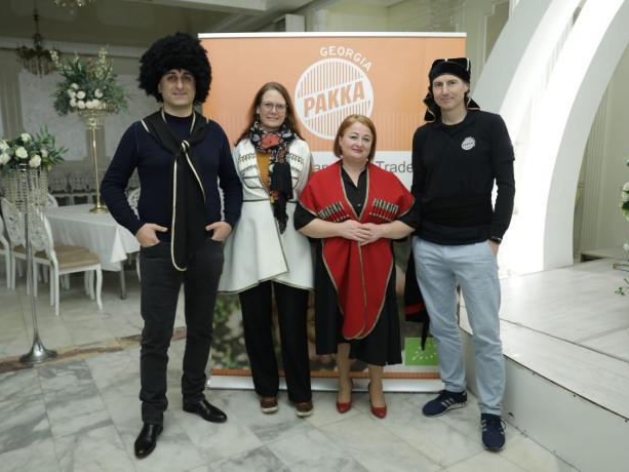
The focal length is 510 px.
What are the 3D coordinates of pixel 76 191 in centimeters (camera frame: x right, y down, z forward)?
(-474, -89, 1009)

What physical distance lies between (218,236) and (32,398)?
1.44 metres

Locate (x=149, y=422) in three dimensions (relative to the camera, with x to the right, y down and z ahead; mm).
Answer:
(-712, 803, 2192)

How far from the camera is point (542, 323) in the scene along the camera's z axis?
292 cm

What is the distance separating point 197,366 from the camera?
2.38m

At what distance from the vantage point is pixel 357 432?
2311mm

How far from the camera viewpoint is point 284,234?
2339 millimetres

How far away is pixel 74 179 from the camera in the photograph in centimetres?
1001

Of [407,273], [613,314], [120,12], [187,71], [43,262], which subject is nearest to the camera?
[187,71]

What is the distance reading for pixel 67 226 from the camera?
4.81 m

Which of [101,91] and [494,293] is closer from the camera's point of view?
[494,293]

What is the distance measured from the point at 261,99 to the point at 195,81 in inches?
11.7

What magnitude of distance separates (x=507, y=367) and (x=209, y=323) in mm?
1397

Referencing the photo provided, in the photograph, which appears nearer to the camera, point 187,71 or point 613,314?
point 187,71

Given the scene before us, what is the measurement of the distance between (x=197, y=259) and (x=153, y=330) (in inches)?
13.7

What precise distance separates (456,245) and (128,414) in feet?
5.71

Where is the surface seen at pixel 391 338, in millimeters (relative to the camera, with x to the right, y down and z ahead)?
(351, 466, 2346)

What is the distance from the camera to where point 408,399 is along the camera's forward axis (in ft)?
8.62

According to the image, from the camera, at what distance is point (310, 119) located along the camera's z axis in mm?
2565

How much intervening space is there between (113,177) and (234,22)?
6.84 meters

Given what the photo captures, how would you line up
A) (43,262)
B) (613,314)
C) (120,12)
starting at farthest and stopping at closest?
(120,12) → (43,262) → (613,314)

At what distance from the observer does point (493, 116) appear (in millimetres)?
2100

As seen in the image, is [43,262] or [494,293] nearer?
[494,293]
